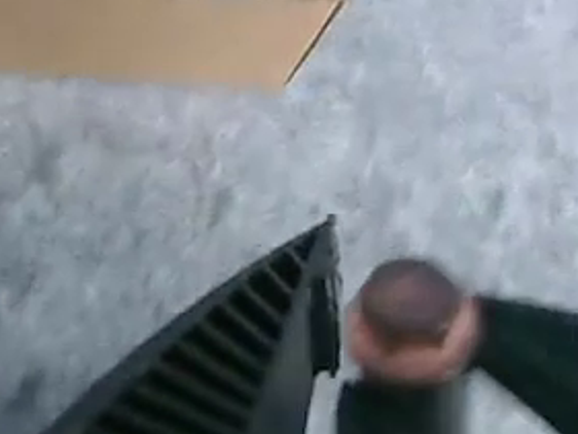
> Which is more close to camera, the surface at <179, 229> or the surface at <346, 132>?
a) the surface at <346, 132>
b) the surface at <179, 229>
b
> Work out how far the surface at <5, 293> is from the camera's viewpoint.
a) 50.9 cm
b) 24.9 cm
b
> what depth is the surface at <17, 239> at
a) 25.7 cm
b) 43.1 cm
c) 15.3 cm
a
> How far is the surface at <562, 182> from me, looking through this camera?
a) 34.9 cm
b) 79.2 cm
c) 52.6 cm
a
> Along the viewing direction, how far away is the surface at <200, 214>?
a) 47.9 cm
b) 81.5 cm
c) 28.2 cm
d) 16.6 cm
c
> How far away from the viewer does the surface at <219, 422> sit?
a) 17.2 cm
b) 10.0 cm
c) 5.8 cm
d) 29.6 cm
b
